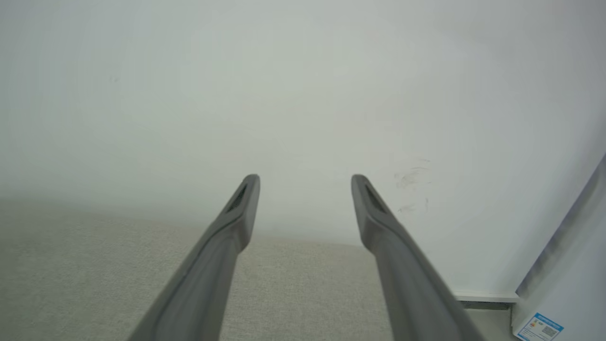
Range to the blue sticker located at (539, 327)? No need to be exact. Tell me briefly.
Looks like 66cm.

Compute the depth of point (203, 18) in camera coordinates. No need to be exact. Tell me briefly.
It's about 47cm away.

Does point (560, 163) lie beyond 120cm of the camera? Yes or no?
No.

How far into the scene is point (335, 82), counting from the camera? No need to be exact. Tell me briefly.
That's 52cm.

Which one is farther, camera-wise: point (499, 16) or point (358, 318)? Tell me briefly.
Point (499, 16) sits farther back.

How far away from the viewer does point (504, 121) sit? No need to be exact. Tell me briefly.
Estimated at 56cm.

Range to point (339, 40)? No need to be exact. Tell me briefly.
Approximately 49cm.

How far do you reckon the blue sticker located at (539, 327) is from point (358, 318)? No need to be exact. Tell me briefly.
About 79cm apart.

